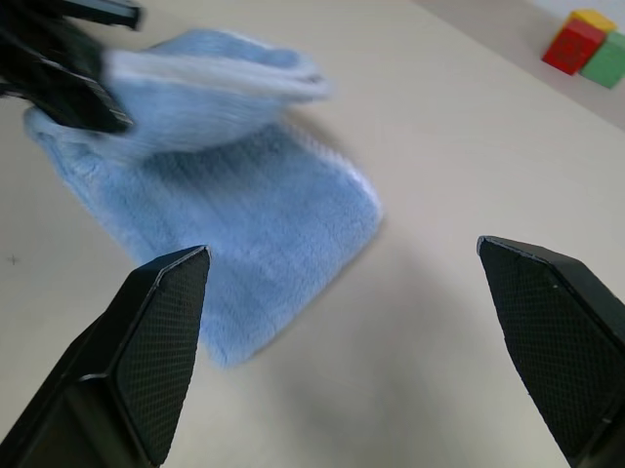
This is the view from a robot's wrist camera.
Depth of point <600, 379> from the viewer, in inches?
Roughly 2.4 in

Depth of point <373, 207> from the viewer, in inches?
Roughly 9.4 in

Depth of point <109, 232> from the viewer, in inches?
Roughly 8.0 in

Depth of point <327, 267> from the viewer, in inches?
Roughly 8.3 in

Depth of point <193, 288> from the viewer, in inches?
Roughly 3.5 in

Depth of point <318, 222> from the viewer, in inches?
Roughly 8.8 in

